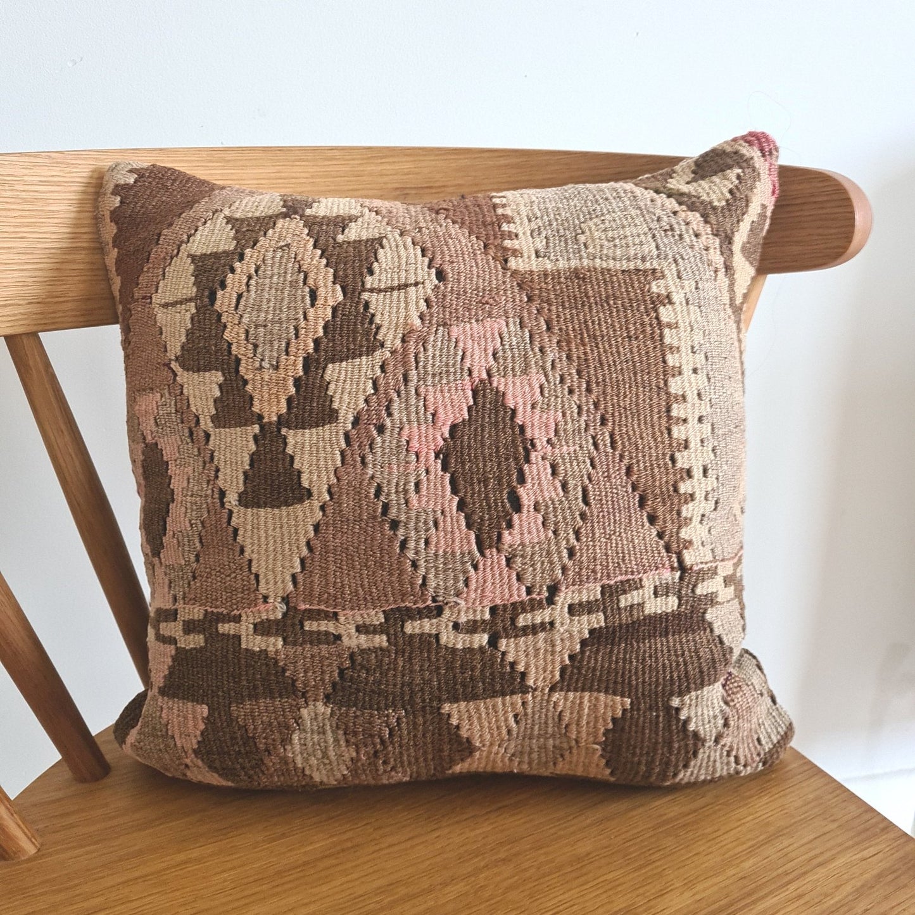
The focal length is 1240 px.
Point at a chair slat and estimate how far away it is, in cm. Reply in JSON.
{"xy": [85, 496], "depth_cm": 85.5}
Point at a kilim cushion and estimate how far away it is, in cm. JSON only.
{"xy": [446, 479], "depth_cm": 71.4}
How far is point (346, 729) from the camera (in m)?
0.73
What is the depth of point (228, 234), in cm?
75.2
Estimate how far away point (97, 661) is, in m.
1.14
